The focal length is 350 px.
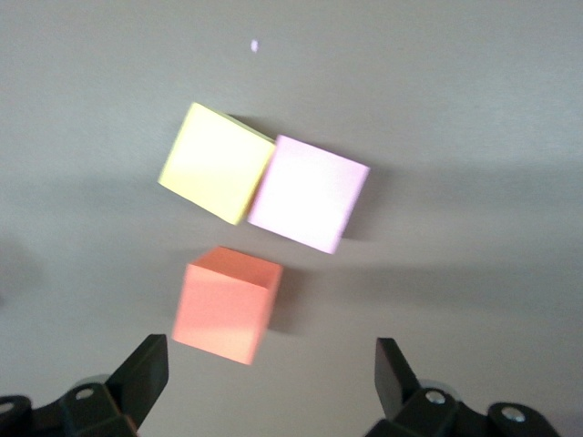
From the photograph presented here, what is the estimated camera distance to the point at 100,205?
0.317 metres

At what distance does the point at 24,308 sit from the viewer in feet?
1.140

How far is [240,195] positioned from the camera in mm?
234

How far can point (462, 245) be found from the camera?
0.920 ft

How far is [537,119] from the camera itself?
0.844 feet

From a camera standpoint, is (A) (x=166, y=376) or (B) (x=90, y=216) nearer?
(A) (x=166, y=376)

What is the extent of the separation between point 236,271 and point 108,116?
6.96 inches

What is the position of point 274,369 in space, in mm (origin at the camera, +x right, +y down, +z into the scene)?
(-18, 134, 322)

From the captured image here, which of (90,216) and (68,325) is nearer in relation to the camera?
(90,216)

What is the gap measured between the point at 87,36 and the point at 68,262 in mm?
201

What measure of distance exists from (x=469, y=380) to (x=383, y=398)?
0.211 metres

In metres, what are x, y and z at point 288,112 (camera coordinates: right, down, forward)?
(-0.005, -0.087, 0.280)

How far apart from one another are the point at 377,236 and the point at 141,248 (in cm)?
20.9

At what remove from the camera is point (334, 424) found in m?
0.324

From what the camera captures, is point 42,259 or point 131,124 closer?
point 131,124

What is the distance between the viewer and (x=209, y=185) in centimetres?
23.5

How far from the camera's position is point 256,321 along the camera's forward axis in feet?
0.823
